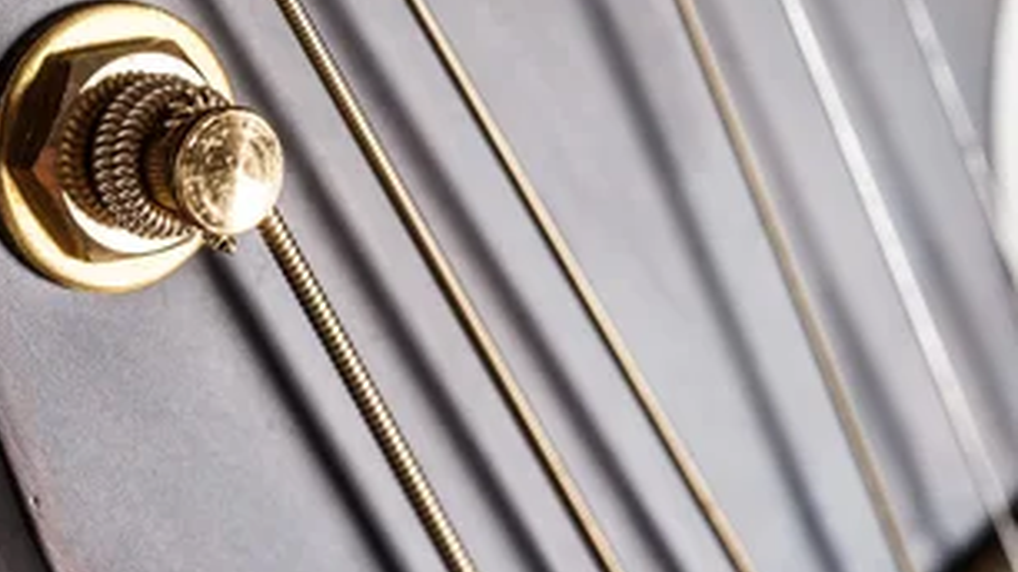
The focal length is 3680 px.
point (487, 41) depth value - 221 millimeters.
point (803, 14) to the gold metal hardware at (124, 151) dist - 58 millimeters.
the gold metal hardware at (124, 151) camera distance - 194 millimeters.
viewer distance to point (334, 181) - 212 millimeters.
